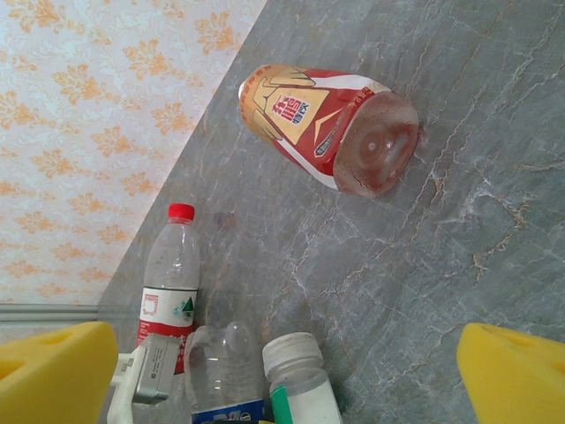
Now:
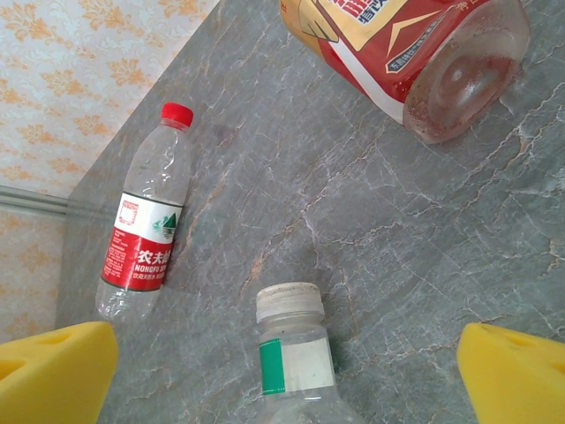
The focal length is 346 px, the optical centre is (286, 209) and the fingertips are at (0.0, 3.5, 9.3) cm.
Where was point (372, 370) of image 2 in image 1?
[372, 401]
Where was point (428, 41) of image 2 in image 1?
[338, 130]
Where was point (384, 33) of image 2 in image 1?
[310, 128]
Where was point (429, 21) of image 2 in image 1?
[337, 116]
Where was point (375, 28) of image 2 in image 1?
[304, 126]
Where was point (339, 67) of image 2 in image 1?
[288, 156]
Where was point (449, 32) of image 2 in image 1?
[348, 123]
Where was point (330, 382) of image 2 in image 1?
[338, 420]
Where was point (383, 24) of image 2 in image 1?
[309, 122]
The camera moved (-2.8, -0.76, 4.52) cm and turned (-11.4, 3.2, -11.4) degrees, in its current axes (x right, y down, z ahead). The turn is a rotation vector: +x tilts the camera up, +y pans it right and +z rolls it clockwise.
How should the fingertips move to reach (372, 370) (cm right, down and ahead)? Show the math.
In image 1: (372, 401)
Lens distortion: small
Corrected for the turn = (372, 401) rotated by (11.4, -3.2, 11.4) degrees = (316, 328)
Disparity in x = 316 - 372 = -56 px
Pixels from centre = 316 - 286 = 30 px
Depth = (focal length * move right - pixels from centre * move ahead) / disparity = (346 * (-2.8) - 30 * 4.52) / (-56) = (-968.8 - 135.6) / (-56) = -1104.4 / (-56) = 19.7 cm
Right of the camera ~ 5.0 cm
Down from the camera ~ 9.2 cm
Offset = (right, down, depth) - fingertips = (5.0, 9.2, 19.7) - (0.0, 3.5, 9.3) = (5.0, 5.7, 10.4) cm
If I closed now, would that point be between the fingertips? no
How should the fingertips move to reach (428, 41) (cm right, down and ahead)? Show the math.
In image 1: (338, 130)
Lens distortion: small
Corrected for the turn = (338, 130) rotated by (11.4, -3.2, 11.4) degrees = (344, 66)
Disparity in x = 344 - 428 = -84 px
Pixels from centre = 344 - 286 = 58 px
Depth = (focal length * move right - pixels from centre * move ahead) / disparity = (346 * (-2.8) - 58 * 4.52) / (-84) = (-968.8 - 262.16) / (-84) = -1230.96 / (-84) = 14.7 cm
Right of the camera ~ 6.1 cm
Down from the camera ~ -7.2 cm
Offset = (right, down, depth) - fingertips = (6.1, -7.2, 14.7) - (0.0, 3.5, 9.3) = (6.1, -10.7, 5.4) cm
If I closed now, would that point be between the fingertips? no
